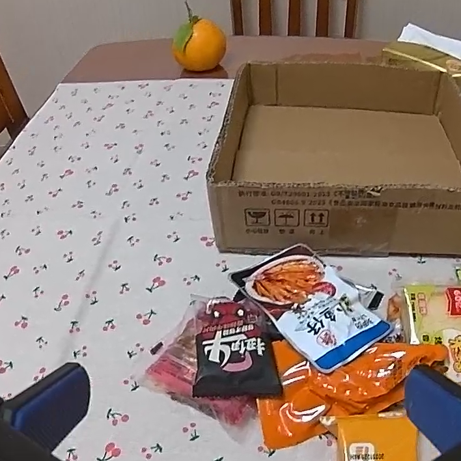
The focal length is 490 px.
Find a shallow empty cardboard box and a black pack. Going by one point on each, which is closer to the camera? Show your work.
Shallow empty cardboard box: at (355, 213), depth: about 38.4 cm
Black pack: at (235, 360), depth: about 31.4 cm
Comparison: 31.4 < 38.4
Answer: black pack
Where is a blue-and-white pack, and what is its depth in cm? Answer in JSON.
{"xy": [313, 311], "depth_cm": 34.1}
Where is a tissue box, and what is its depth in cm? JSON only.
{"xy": [440, 64], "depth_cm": 56.9}
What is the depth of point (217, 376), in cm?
30.7
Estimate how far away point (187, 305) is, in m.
0.394
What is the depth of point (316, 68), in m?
0.545
